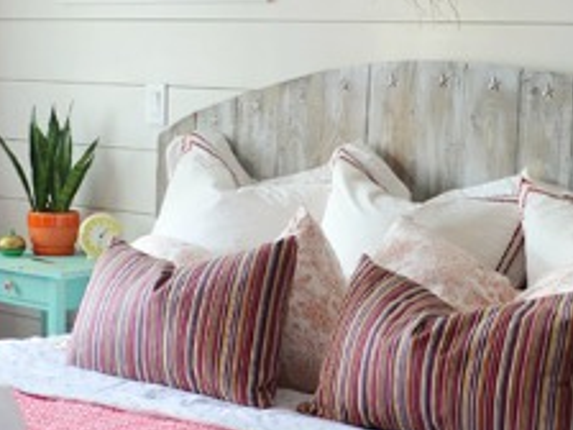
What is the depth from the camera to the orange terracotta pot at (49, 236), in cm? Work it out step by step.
Opposite edges: (26, 233), (78, 233)
Physical size across the view ≈ 15.0 cm
Size in the image = 78 − 26 = 52 px
Focal length ≈ 1350 px
Distance from the camera = focal length × physical size / size in the image = 1350 × 15.0 / 52 = 389.4 cm
